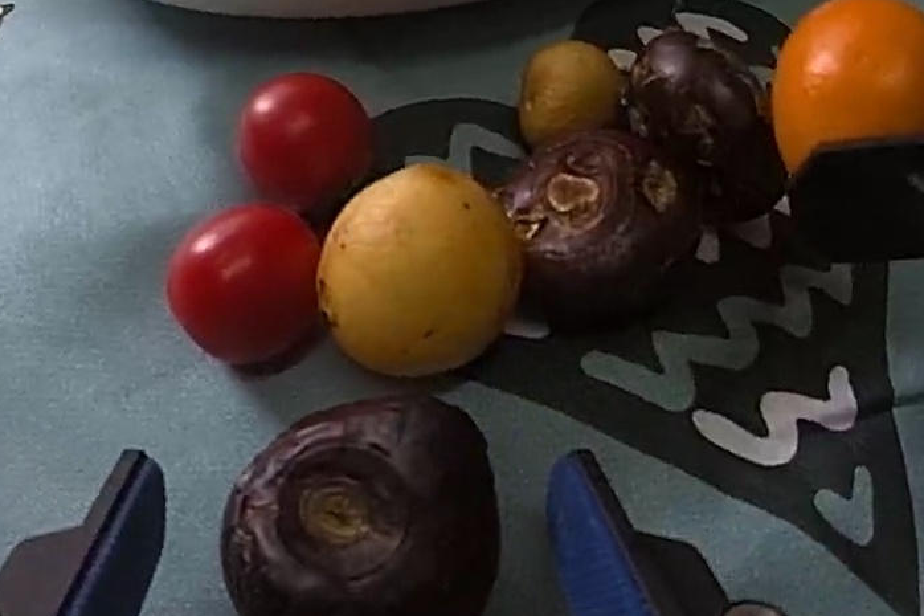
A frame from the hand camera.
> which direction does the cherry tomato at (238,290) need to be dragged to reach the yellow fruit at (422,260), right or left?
Right
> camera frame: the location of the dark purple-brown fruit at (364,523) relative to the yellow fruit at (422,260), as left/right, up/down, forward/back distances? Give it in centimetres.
Left: 1.0 centimeters / down: 3.6 centimeters / back: 2.6 centimeters
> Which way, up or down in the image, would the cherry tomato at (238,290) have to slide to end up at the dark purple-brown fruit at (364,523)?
Down
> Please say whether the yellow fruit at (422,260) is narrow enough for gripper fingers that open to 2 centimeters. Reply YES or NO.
NO
